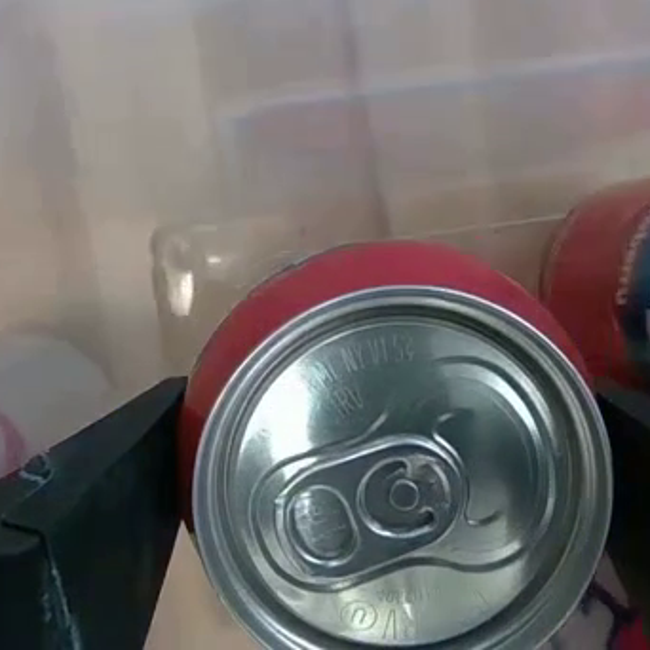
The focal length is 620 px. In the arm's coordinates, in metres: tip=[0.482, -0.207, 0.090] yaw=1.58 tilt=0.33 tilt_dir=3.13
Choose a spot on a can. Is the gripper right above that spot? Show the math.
Can: pixel (400, 479)
Spot straight below the gripper: (395, 411)
Error right in the image ≈ -0.001 m
Error up in the image ≈ -0.005 m
Image right, in the arm's axes = (cos(yaw), sin(yaw)) = (cos(1.58), sin(1.58)) = (-0.009, 1.000)
Image up, in the arm's axes = (-sin(yaw), cos(yaw)) = (-1.000, -0.009)
Move = error right × image right + error up × image up = -0.001 × (-0.009, 1.000) + (-0.005) × (-1.000, -0.009) = (0.005, -0.001) m
Goal = tip + move = (0.482, -0.207) + (0.005, -0.001) = (0.487, -0.208) m
Distance to move = √(0.005² + (-0.001)²) = 0.005 m
Lined up (within 0.02 m)? 0.005 < 0.02, so yes
